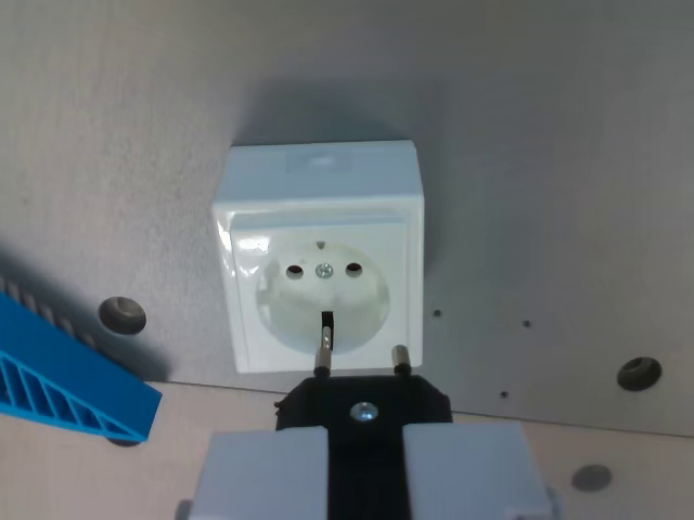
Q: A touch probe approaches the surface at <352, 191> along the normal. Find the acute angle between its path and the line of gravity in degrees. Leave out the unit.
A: 85
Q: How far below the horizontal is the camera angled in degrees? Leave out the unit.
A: 61
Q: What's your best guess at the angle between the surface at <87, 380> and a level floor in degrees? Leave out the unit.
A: 88
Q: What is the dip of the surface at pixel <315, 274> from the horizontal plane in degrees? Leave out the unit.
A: 9
